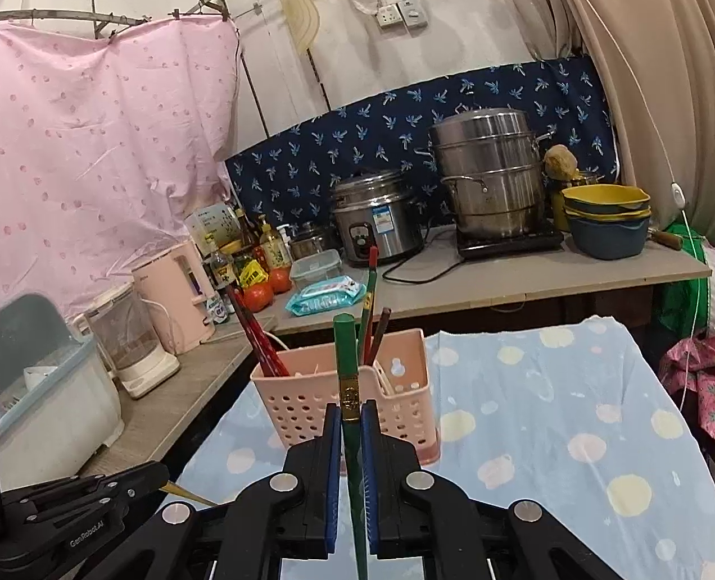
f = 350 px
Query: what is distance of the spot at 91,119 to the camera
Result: I'd estimate 0.71 metres.
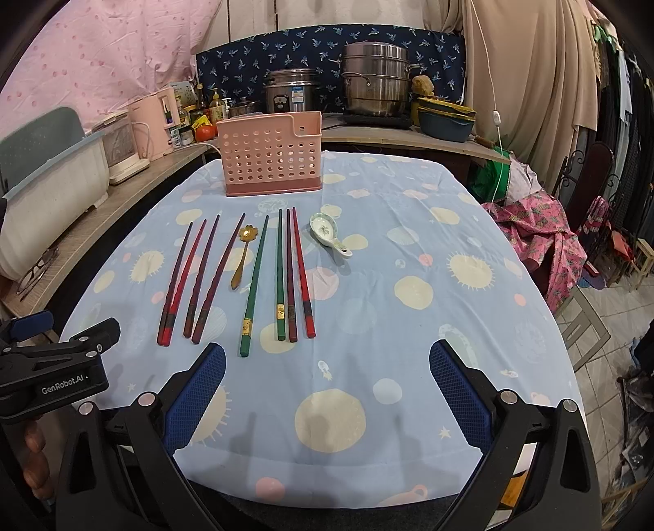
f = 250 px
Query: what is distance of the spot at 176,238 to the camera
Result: I'd estimate 0.35 metres.
